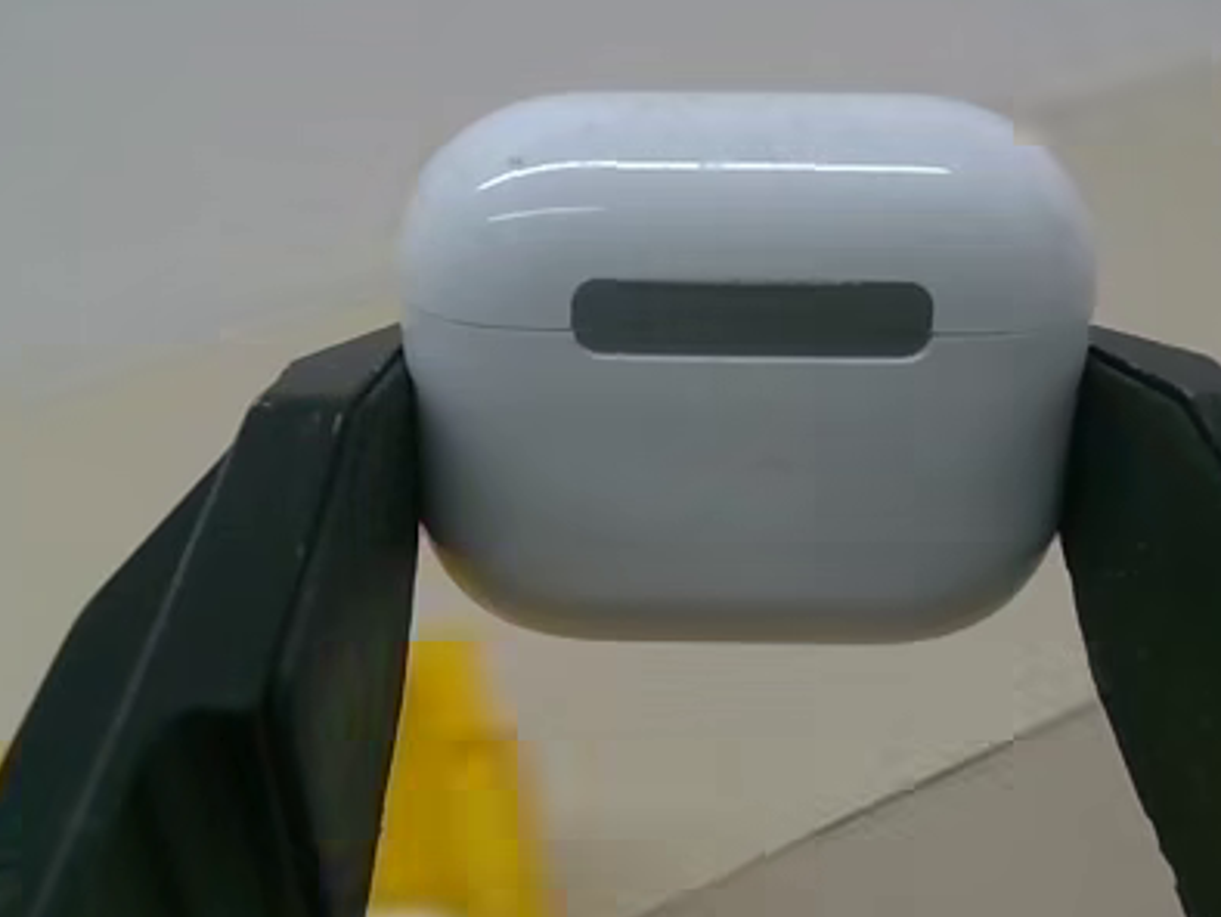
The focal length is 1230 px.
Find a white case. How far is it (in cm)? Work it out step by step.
Pixel: (745, 348)
Opposite edges: (412, 361), (1081, 370)
Apparent size = √((1081 - 412)² + (370 - 361)²) = 669 px
Physical size ≈ 4.8 cm
Depth = focal length · physical size / apparent size = 1230 · 4.8 / 669 = 8.8 cm
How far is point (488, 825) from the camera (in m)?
0.236
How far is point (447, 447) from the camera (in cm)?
8.9
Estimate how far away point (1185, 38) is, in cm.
81.4
